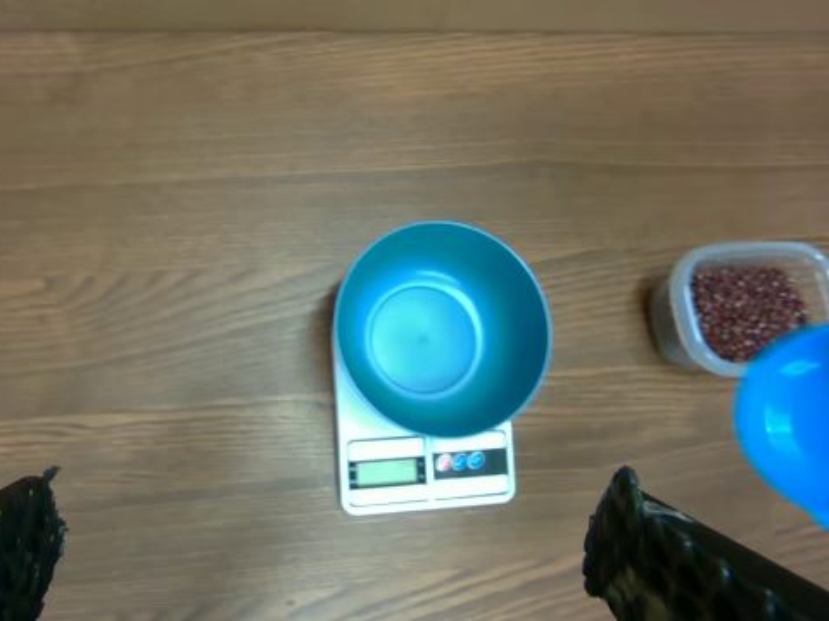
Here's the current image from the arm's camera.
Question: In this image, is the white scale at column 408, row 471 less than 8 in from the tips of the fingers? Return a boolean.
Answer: false

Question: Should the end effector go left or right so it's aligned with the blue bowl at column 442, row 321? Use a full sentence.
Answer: To line up with the blue bowl at column 442, row 321, the gripper must shift right.

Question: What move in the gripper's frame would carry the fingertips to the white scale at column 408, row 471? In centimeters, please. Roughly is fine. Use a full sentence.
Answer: Move the gripper 6 cm right, 26 cm down and 30 cm forward.

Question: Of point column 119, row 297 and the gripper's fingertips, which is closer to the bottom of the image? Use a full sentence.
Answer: The gripper's fingertips are closer to the bottom edge than point column 119, row 297.

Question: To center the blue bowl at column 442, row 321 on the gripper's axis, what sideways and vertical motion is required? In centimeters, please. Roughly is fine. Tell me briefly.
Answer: You'd move 9 cm right and 15 cm down.

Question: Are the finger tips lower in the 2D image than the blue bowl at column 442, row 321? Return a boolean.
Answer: True.

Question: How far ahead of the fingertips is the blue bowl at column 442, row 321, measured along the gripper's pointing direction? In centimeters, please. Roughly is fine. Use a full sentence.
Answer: The remaining forward travel before the fingers are even with the blue bowl at column 442, row 321 is 36 cm.

